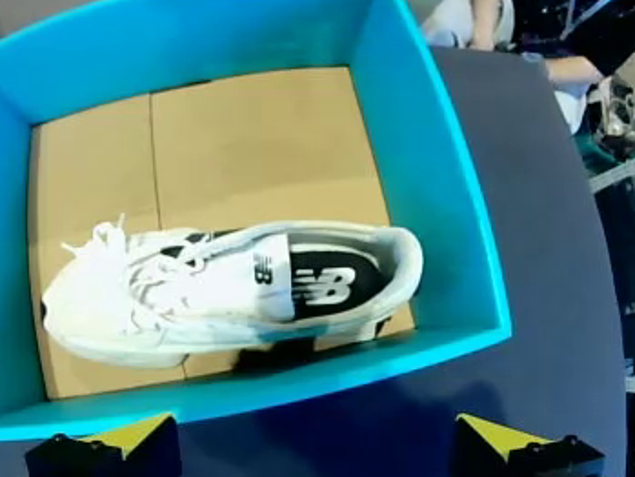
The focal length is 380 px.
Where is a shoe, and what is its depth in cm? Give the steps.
Position in the image: (148, 299)
Edges: (231, 232), (231, 350)
Span in pixels = 350 - 232 = 118 px
Real span ≈ 7.8 cm
Distance from the camera = focal length × real span / span in pixels = 380 × 7.8 / 118 = 25.1 cm
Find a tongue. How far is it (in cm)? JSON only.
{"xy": [244, 281], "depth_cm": 22.7}
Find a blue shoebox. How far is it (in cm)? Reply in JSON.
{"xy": [155, 39], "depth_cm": 26.0}
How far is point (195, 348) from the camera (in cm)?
24.8
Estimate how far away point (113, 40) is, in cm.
24.2
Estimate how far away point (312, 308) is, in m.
0.276
